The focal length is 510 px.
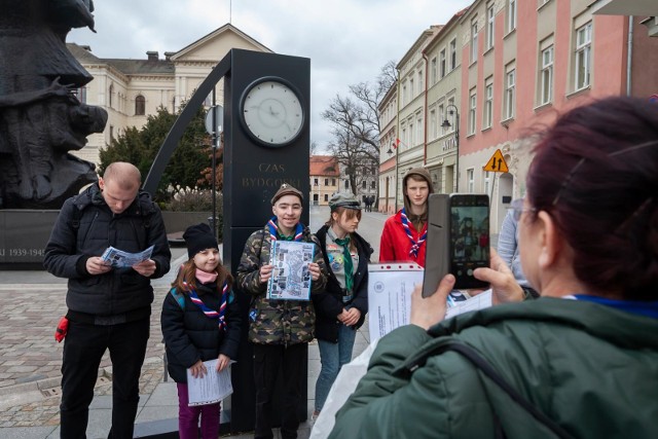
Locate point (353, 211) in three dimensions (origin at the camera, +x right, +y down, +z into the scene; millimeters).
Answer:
(173, -59, 3660)

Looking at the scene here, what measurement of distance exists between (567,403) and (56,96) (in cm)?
1352

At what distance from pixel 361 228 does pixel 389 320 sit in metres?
25.5

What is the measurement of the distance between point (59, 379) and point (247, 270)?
2671mm

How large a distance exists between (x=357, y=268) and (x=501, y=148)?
20687 mm

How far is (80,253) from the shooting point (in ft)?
10.3

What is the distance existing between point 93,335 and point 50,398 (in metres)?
1.86

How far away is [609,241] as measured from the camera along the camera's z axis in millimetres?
851

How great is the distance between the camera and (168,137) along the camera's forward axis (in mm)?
3637

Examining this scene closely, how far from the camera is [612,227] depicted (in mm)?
846

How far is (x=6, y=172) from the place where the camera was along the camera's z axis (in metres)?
12.3

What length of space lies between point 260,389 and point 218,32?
58.5m

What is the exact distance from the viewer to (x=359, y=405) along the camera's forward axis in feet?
3.44

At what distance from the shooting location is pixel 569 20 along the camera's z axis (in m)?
17.2

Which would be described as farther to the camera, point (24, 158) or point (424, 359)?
point (24, 158)

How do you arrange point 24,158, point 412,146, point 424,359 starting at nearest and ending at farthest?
point 424,359 → point 24,158 → point 412,146

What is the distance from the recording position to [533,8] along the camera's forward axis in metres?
20.1

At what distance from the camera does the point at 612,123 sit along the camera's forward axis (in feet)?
2.88

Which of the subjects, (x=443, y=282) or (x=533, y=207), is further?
(x=443, y=282)

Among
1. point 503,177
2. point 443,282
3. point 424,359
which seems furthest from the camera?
point 503,177

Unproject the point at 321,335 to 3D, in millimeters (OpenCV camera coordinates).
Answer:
(-56, 848, 3729)

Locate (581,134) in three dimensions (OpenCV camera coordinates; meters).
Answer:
(0.44, -0.15, 0.89)

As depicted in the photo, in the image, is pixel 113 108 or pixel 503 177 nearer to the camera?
pixel 503 177
